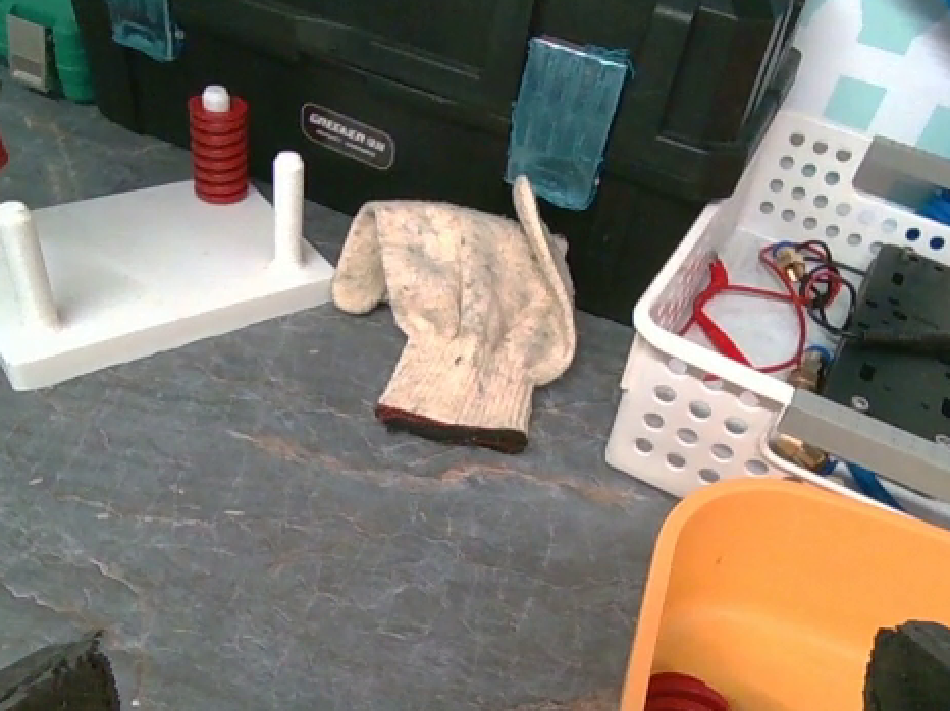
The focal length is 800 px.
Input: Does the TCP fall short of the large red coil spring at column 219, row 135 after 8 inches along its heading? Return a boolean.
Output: True
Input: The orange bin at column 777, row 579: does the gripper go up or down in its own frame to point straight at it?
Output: down
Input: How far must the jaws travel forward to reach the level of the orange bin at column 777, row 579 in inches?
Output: 6.2
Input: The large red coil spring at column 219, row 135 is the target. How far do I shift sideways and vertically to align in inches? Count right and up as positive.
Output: -5.2, +0.5
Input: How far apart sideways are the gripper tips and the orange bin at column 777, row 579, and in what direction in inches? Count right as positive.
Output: +4.4
